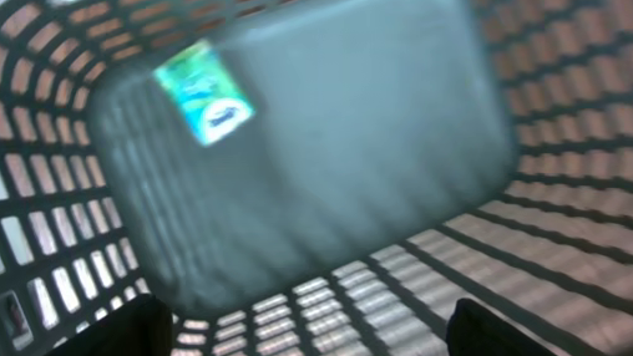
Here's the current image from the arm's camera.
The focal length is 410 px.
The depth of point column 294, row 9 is 354 millimeters.
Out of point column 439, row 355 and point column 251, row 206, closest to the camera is point column 439, row 355.
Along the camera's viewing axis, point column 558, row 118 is 331 millimeters out.
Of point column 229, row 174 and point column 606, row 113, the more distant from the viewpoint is point column 229, row 174.
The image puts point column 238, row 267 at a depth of 356 millimeters.
